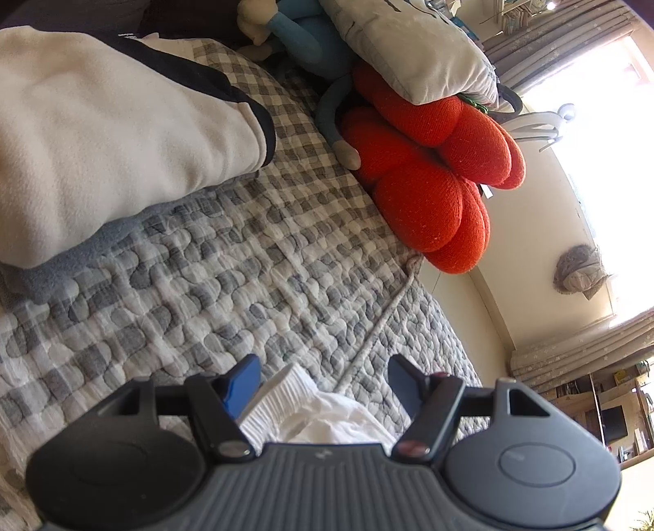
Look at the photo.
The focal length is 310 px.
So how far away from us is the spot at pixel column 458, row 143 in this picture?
About 38.2 centimetres.

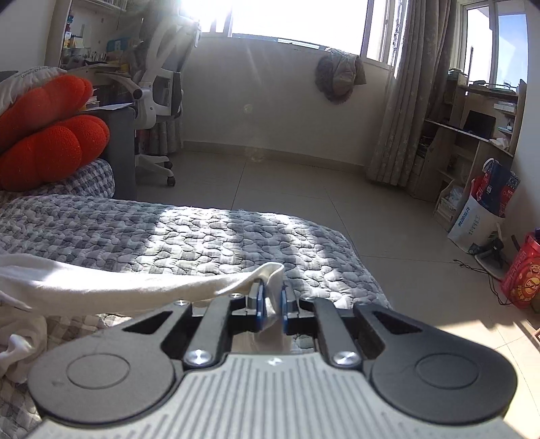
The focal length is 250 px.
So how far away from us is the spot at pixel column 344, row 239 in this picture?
About 40.2 centimetres.

